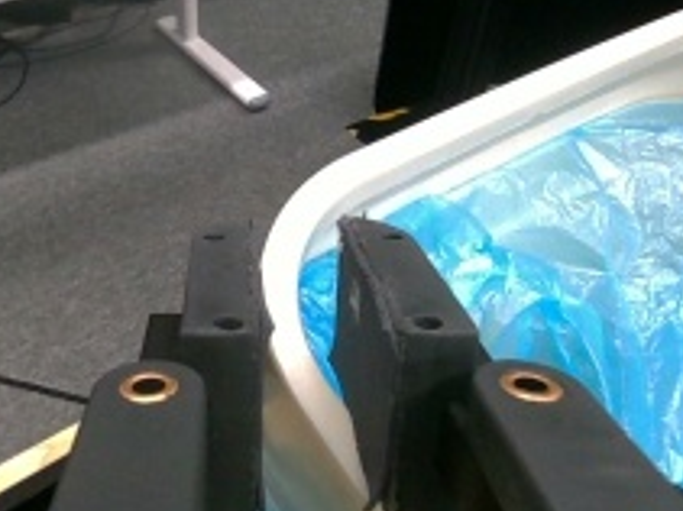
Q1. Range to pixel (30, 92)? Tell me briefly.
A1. Depth: 1.67 m.

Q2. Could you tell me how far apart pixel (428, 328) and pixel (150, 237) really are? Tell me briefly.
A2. They're about 1.36 m apart.

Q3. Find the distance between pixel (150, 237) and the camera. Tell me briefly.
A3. Approximately 1.38 m.

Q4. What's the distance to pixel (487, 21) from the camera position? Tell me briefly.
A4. About 1.38 m.

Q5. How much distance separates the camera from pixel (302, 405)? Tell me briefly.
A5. Pixel (302, 405) sits about 0.09 m away.

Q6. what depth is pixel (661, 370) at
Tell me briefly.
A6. Looks like 0.16 m.

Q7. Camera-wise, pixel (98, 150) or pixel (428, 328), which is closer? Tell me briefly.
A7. That's pixel (428, 328).

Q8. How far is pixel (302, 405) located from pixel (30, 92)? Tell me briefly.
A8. It comes to 1.81 m.

